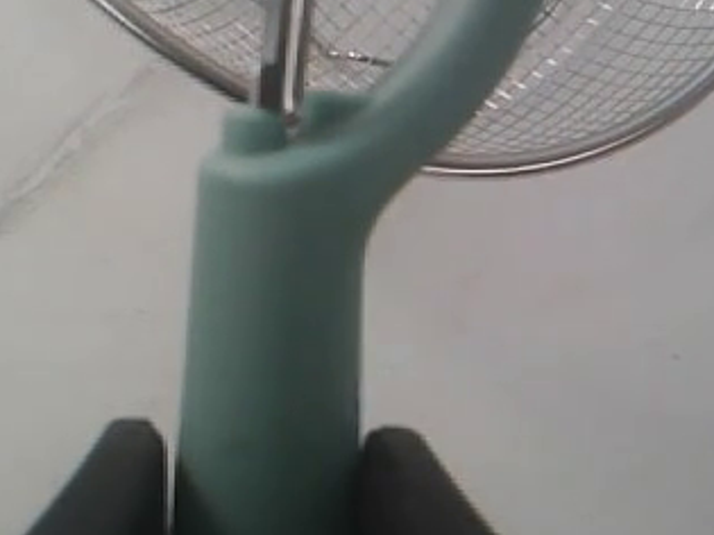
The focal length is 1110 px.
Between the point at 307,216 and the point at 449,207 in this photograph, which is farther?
the point at 449,207

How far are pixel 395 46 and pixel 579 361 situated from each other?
0.115m

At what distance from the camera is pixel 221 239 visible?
11.5 centimetres

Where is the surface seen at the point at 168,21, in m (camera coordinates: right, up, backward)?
(-0.060, 0.079, -0.352)

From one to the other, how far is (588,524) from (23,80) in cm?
22.3

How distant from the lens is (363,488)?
105 mm

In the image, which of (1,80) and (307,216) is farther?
(1,80)

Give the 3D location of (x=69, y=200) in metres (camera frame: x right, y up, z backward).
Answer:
(-0.091, 0.021, -0.345)

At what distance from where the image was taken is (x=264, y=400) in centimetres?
11.1

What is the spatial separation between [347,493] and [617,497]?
26.3 centimetres

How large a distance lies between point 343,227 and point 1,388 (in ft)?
0.818

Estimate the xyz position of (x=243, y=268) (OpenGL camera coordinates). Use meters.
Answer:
(-0.012, 0.000, -0.114)

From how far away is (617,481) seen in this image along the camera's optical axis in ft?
1.154

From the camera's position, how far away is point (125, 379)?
13.40 inches

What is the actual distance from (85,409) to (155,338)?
0.099ft

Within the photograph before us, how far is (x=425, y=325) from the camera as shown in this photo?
35.2cm

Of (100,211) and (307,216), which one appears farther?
(100,211)

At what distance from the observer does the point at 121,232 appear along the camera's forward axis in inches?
13.60

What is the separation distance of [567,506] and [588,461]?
0.59 inches

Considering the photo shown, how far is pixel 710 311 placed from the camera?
0.360 m

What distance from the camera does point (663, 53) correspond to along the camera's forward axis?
1.063 feet
